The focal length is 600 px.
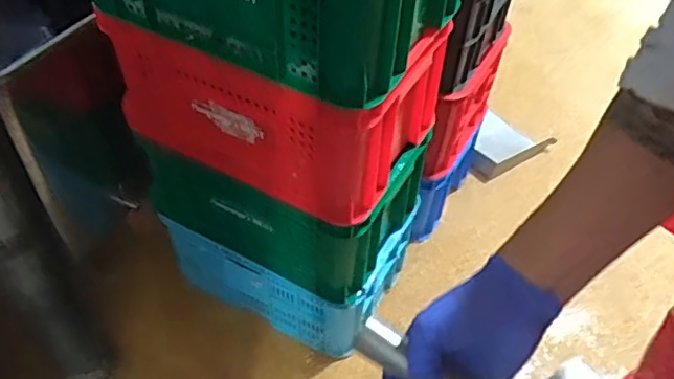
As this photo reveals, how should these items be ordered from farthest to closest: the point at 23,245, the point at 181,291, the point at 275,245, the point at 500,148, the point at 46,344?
the point at 500,148 → the point at 181,291 → the point at 46,344 → the point at 275,245 → the point at 23,245

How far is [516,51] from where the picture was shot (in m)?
2.175

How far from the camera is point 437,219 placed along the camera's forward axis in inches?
62.93

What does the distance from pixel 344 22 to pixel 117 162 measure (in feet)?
2.330

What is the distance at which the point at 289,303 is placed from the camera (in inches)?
51.54

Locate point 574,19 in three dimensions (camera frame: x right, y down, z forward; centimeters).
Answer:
(90.5, -64.9, 228.7)

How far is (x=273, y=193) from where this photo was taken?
1035 mm

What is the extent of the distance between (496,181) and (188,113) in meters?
1.022

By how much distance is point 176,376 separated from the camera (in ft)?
4.359

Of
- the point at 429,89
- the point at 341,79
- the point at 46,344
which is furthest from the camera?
the point at 46,344

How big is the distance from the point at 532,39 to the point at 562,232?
1966 millimetres

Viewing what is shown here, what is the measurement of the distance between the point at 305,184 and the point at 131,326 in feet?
2.247

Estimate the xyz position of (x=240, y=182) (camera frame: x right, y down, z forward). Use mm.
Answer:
(-173, -12, 1072)

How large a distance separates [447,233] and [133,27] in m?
0.962

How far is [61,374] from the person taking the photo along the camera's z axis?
1.292 meters

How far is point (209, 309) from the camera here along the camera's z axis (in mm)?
1420

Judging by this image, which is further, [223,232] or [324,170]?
[223,232]

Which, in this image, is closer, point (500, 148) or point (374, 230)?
point (374, 230)

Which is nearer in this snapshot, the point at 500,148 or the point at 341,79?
the point at 341,79

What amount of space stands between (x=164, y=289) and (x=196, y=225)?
25.0 cm

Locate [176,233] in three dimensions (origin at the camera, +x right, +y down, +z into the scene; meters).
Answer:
(-0.365, 0.101, 1.361)

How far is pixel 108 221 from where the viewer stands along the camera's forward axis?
128.5 cm

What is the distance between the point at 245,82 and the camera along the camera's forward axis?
89.5 centimetres
